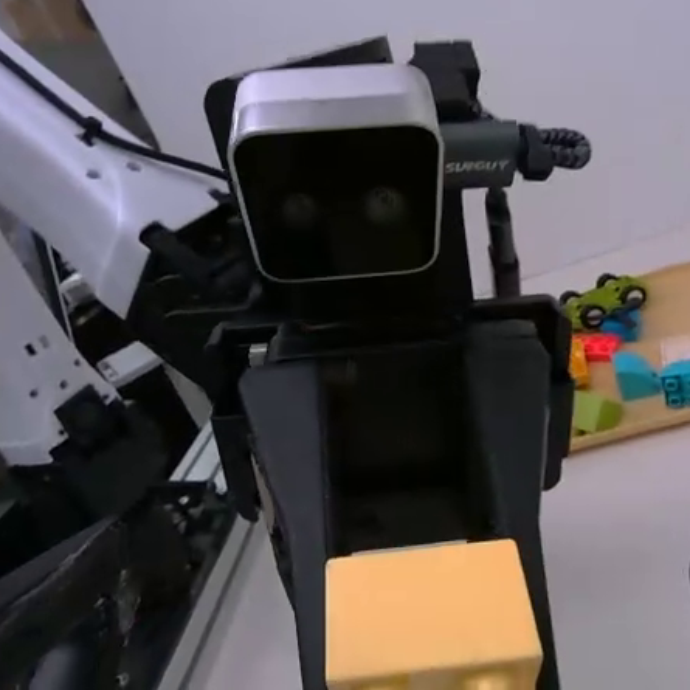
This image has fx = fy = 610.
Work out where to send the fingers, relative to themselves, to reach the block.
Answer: 0.2cm to the right; 0.5cm down; 0.7cm back
